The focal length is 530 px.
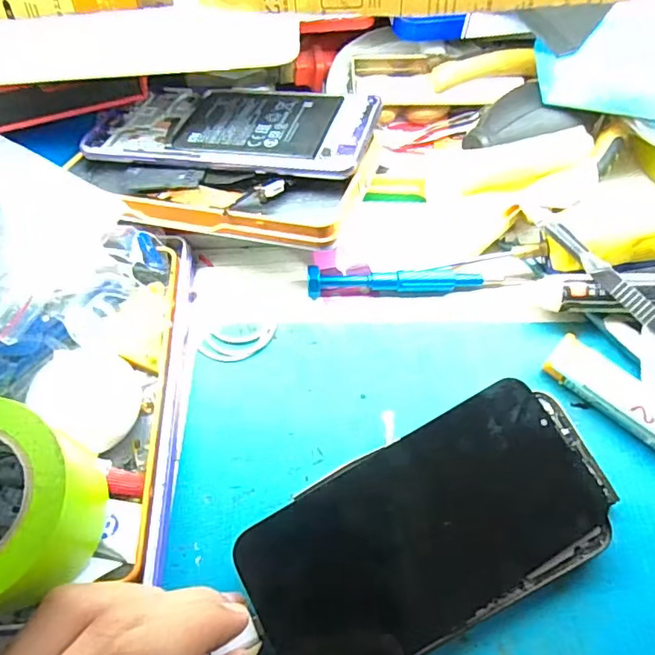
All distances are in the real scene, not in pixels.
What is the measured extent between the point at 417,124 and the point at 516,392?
19.5cm

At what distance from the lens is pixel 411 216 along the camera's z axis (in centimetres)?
30.0

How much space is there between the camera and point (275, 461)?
0.786 ft

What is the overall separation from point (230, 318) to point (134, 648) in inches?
6.39

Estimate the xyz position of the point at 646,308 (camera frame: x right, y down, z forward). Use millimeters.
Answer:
(149, -9, 248)

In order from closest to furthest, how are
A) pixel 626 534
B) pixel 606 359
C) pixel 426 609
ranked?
pixel 426 609, pixel 626 534, pixel 606 359

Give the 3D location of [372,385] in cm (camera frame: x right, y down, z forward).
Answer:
(2.2, 2.8, 25.6)

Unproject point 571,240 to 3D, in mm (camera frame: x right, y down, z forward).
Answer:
(117, -42, 254)

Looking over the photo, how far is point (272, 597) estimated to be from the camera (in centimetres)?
19.7

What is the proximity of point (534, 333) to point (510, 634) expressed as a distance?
0.433 feet

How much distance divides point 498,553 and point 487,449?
40mm

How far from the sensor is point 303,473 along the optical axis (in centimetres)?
23.7

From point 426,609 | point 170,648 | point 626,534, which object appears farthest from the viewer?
point 626,534

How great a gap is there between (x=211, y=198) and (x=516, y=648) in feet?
0.771

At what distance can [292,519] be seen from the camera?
0.208 metres

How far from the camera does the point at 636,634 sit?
20.4cm

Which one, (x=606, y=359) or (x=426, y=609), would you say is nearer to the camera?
(x=426, y=609)

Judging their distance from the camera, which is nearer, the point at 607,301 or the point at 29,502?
the point at 29,502

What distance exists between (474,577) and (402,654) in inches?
1.52

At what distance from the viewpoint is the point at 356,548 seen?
0.205 meters

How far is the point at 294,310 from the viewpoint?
28.0cm

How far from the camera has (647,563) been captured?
21.6cm
